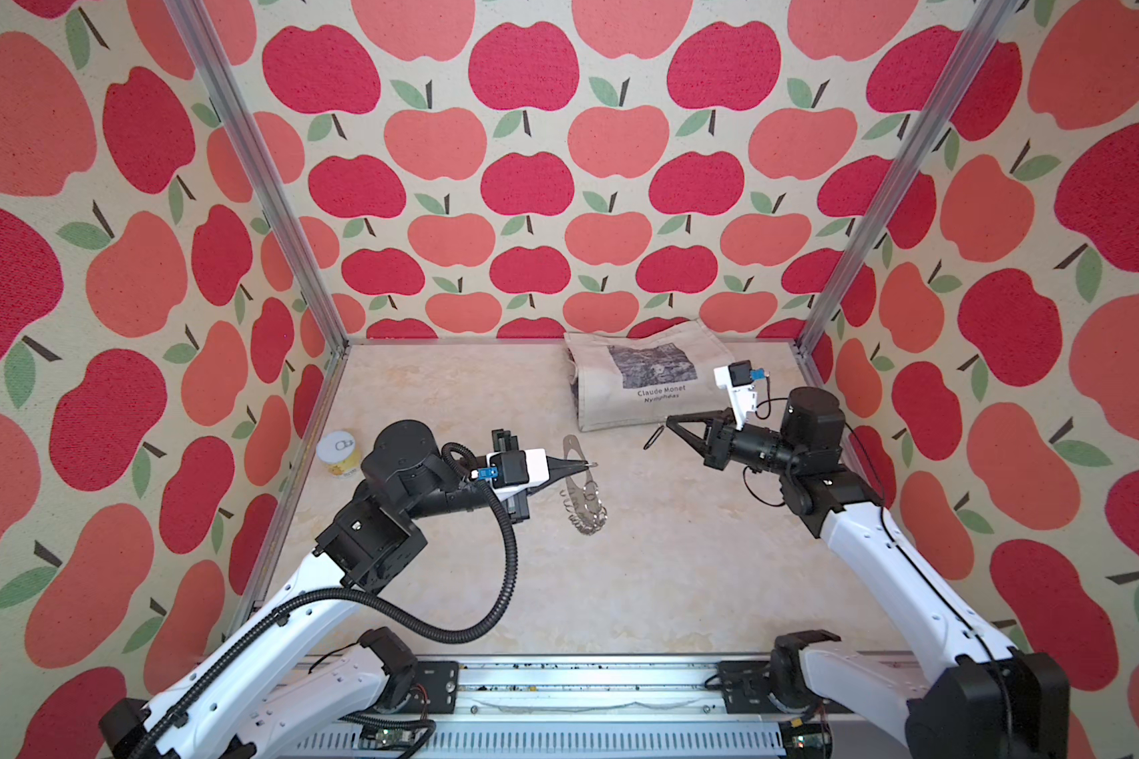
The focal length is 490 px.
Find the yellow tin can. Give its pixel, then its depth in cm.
(339, 450), 97.2 cm
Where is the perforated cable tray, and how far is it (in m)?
(611, 737), 0.714 m
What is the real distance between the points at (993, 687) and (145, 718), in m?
0.68
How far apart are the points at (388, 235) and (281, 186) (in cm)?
21.6
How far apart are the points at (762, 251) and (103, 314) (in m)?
1.16
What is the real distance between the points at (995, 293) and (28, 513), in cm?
128.5
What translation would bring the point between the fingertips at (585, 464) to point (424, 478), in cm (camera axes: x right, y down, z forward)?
-16.2, 0.0, -8.5
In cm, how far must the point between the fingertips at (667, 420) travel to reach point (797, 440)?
18.4
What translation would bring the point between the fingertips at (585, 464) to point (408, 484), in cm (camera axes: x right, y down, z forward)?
-17.6, 0.5, -8.6
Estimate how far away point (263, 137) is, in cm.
90.3
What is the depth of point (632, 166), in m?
0.96
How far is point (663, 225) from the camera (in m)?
1.05
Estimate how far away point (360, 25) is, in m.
0.78
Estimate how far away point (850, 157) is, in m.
0.93
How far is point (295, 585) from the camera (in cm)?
45.5
